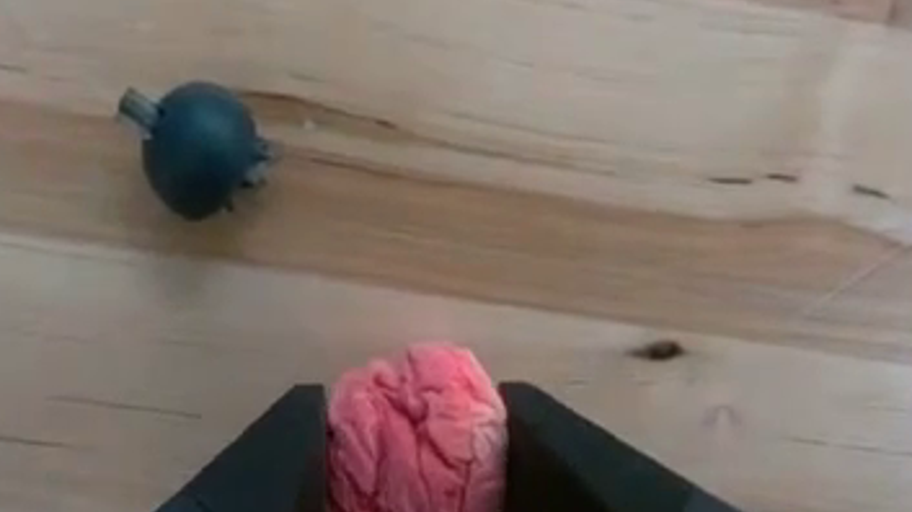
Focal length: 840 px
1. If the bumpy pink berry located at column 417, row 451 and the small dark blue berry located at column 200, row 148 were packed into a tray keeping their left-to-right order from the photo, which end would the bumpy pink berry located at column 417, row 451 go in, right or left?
right
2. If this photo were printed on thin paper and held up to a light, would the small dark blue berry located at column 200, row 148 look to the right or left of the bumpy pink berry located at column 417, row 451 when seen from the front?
left
